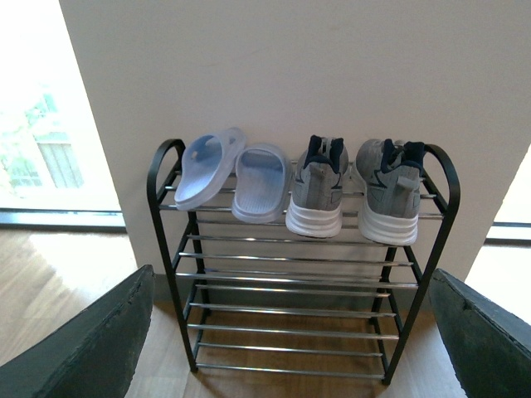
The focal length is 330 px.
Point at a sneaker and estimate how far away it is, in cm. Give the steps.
Pixel: (314, 211)
Opposite edges: (312, 236), (323, 137)
Size in the image = √((323 - 312)² + (236 - 137)²) = 100 px
True size ≈ 14.6 cm
Depth = focal length × true size / size in the image = 330 × 14.6 / 100 = 48.2 cm
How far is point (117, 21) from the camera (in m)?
0.534
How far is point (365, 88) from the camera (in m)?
0.564
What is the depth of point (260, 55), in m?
0.543
